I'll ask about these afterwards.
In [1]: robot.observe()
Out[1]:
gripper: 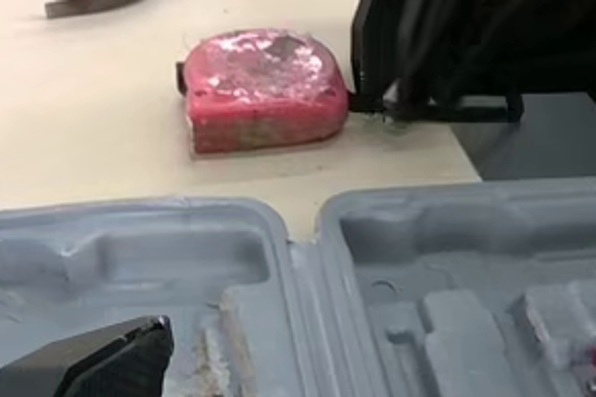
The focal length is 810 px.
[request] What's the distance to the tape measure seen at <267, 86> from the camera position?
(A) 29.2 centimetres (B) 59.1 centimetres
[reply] (A) 29.2 centimetres
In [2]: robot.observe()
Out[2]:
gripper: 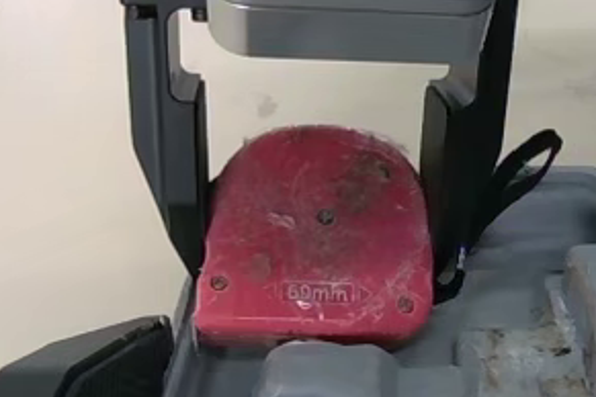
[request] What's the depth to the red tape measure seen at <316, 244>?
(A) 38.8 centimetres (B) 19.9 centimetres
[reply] (B) 19.9 centimetres
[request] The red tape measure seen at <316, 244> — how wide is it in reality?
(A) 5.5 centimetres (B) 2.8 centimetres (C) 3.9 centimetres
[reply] (A) 5.5 centimetres
